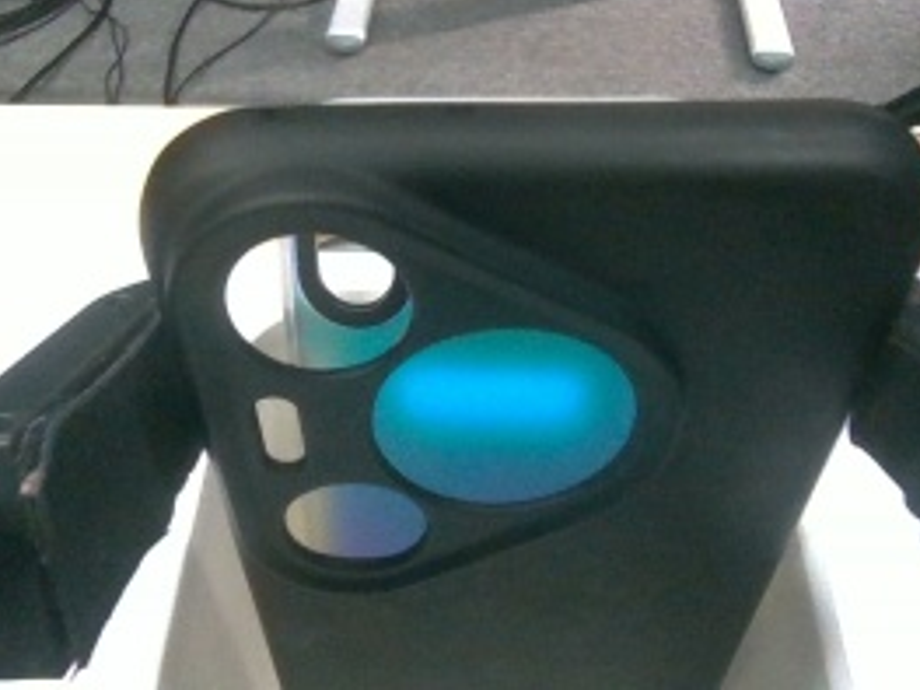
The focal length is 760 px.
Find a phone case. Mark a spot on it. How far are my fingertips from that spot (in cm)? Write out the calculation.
Where the fingertips would meet: at (513, 312), depth ≈ 11.2 cm
Phone case: at (536, 429), depth ≈ 8.4 cm
Forward = object depth - fingertip depth = 8.4 - 11.2 = -2.8 cm
Right of the fingertips ≈ 0.0 cm
Down from the fingertips ≈ 1.1 cm
Distance = √(forward² + right² + down²) = √((-2.8)² + 0.0² + 1.1²) = 3.0 cm
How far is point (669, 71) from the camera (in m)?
1.33
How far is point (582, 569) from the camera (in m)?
0.10
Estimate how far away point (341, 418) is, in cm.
8.4
